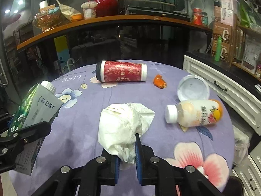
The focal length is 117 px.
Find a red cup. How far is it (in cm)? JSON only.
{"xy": [122, 72], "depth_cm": 39.3}
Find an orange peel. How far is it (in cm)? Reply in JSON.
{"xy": [159, 81], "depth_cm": 39.1}
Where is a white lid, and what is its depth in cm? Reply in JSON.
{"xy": [193, 88], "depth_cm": 29.3}
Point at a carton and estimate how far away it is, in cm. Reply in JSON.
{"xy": [37, 108], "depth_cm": 10.9}
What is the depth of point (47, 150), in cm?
21.0
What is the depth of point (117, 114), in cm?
11.7
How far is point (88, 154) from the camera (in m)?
0.208
